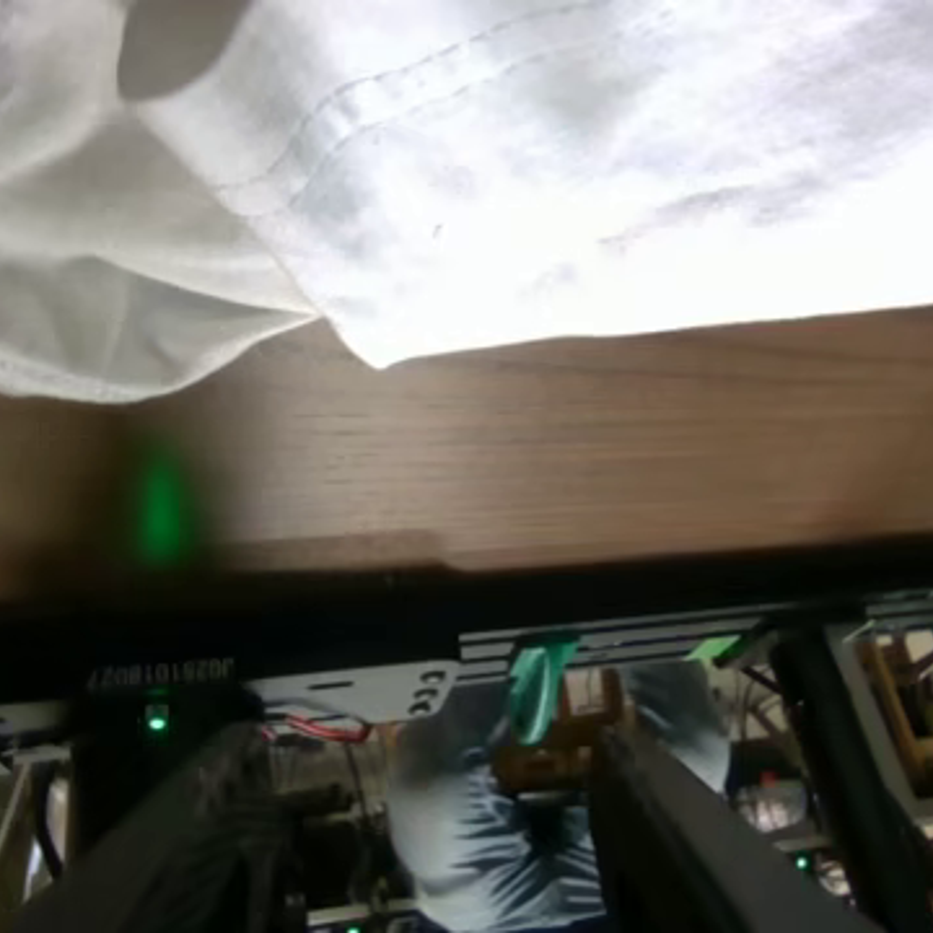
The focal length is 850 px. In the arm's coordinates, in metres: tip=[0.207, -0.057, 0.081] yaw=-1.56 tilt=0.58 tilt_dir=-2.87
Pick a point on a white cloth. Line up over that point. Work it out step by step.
White cloth: at (413, 231)
Spot straight below the gripper: (363, 358)
Error right in the image ≈ 0.008 m
Error up in the image ≈ 0.024 m
Image right, in the arm's axes = (cos(yaw), sin(yaw)) = (cos(-1.56), sin(-1.56)) = (0.011, -1.000)
Image up, in the arm's axes = (-sin(yaw), cos(yaw)) = (1.000, 0.011)
Move = error right × image right + error up × image up = 0.008 × (0.011, -1.000) + 0.024 × (1.000, 0.011) = (0.024, -0.008) m
New position = tip + move = (0.207, -0.057) + (0.024, -0.008) = (0.231, -0.065) m
Distance to move = √(0.024² + (-0.008)²) = 0.025 m
Lined up to begin with (within 0.02 m)? 0.025 ≥ 0.02, so no
